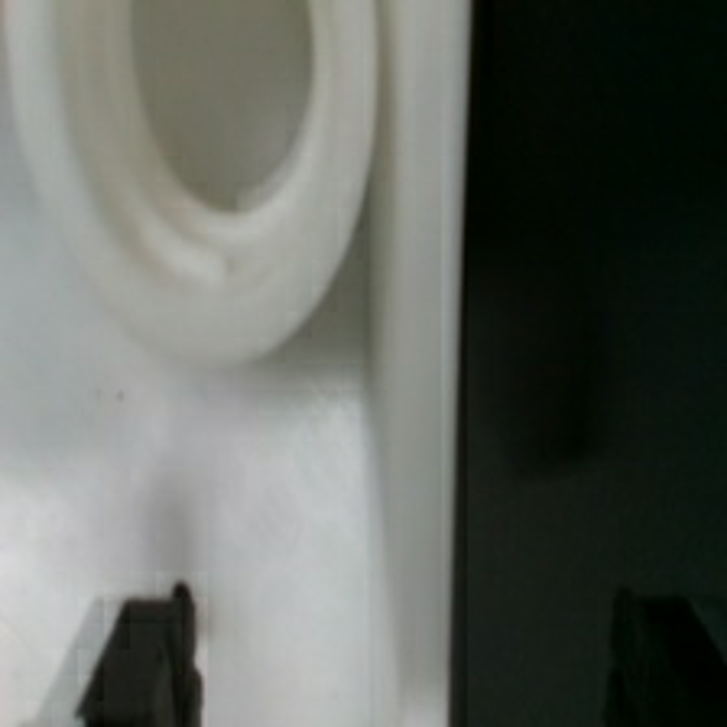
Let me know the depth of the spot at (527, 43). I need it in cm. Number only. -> 8.9
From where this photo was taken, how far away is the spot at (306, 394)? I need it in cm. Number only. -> 9.2
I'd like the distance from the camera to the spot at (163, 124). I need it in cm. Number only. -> 8.2
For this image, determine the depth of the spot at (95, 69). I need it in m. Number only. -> 0.075
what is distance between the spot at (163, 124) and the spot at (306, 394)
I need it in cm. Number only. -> 3.4
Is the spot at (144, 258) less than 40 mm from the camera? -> no
